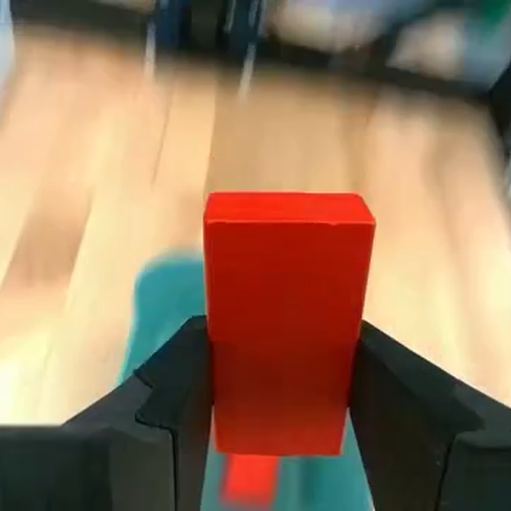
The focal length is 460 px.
Operator: How wide does the red block at pixel (288, 240) measure?
Robot: The red block at pixel (288, 240) is approximately 3.0 centimeters in width.
Operator: Could you estimate how far the red block at pixel (288, 240) is from the camera?
Robot: From the lens, the red block at pixel (288, 240) is about 8.3 centimeters away.
